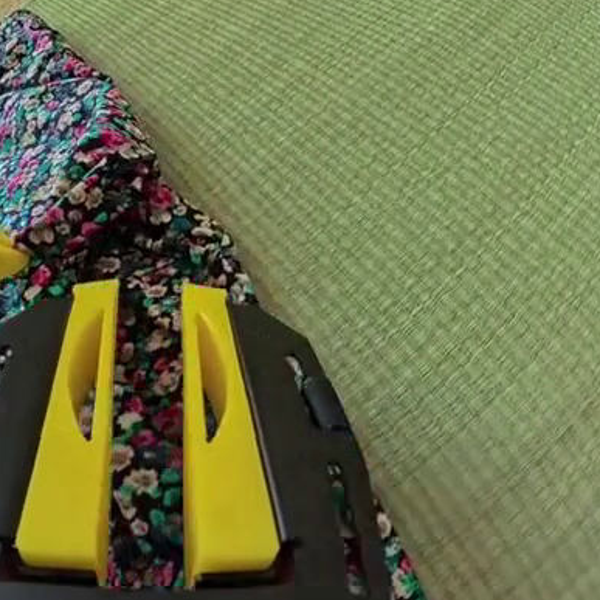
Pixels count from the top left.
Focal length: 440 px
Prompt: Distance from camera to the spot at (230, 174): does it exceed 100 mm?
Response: Yes

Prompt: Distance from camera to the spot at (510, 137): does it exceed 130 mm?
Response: Yes

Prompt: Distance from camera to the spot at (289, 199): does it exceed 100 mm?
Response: Yes

